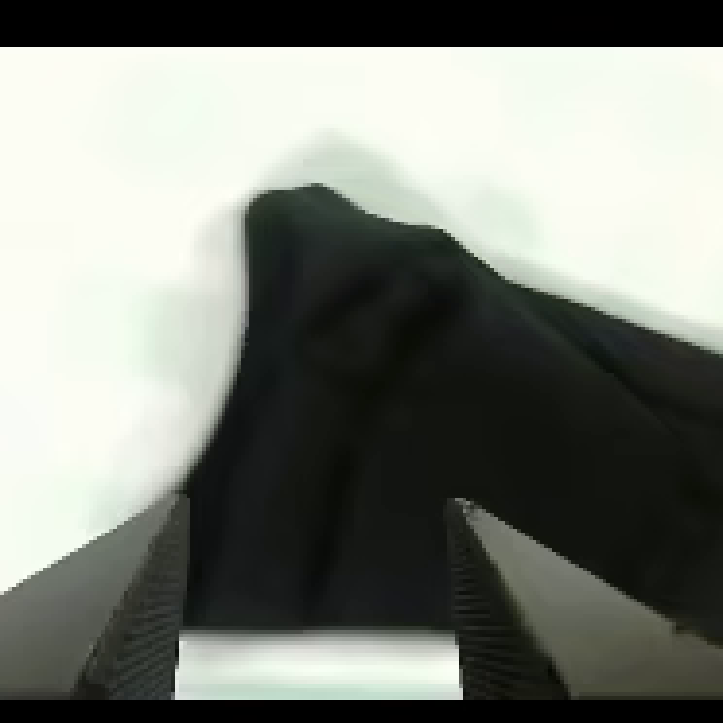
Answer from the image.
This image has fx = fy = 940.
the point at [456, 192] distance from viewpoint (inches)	15.7
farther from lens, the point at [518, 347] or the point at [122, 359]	point at [518, 347]
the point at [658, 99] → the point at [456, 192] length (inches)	4.6
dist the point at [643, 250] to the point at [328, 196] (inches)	6.6
